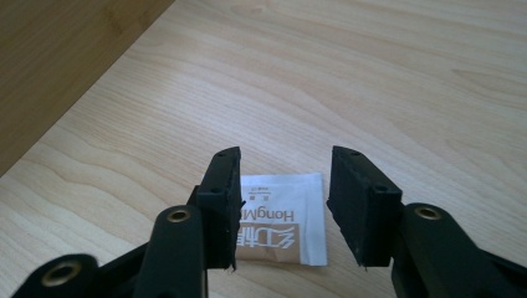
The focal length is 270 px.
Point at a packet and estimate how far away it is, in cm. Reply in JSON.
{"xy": [280, 232], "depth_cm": 14.6}
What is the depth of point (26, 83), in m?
0.17
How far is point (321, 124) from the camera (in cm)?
17.3
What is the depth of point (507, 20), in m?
0.19
